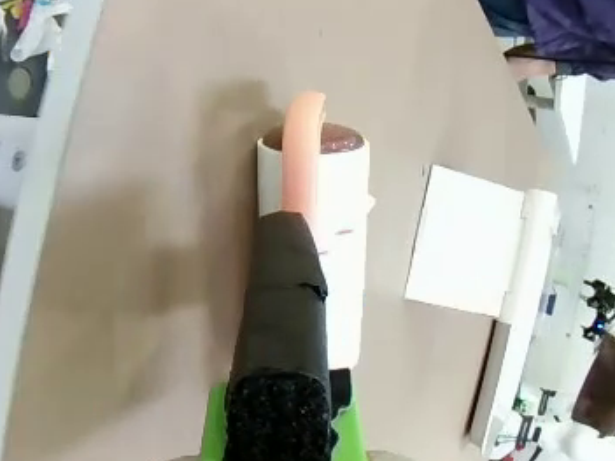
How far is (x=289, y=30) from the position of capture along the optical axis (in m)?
0.270

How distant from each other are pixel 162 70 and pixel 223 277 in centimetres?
9.2

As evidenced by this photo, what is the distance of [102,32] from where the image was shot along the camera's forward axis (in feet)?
0.588

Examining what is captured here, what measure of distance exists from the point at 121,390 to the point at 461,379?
589 mm

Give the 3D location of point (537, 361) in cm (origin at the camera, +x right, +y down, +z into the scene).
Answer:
(117.4, 66.2, 305.9)

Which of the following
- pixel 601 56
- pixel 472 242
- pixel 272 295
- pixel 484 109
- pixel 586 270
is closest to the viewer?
pixel 272 295

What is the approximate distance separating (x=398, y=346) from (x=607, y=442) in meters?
1.984

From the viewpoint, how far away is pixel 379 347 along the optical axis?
449 millimetres

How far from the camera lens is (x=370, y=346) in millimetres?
429

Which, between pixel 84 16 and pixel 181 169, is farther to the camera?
pixel 181 169

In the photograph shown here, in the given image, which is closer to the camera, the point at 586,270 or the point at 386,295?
the point at 386,295

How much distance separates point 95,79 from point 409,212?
0.303 metres

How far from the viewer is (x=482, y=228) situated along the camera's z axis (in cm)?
48.4

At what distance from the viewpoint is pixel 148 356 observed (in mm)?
227

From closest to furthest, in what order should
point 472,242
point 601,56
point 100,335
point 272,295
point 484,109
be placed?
point 272,295 → point 100,335 → point 472,242 → point 484,109 → point 601,56

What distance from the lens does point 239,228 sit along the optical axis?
0.865 ft

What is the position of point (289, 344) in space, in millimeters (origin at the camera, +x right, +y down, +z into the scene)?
(-3, 22, 121)

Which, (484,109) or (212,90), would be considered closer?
(212,90)

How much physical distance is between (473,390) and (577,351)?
245.5 centimetres

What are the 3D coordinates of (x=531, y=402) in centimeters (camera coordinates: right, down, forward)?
(105.8, 79.4, 278.8)

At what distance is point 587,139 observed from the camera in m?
3.685

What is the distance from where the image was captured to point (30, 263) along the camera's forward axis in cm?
17.5

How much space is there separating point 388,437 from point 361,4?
35.5cm
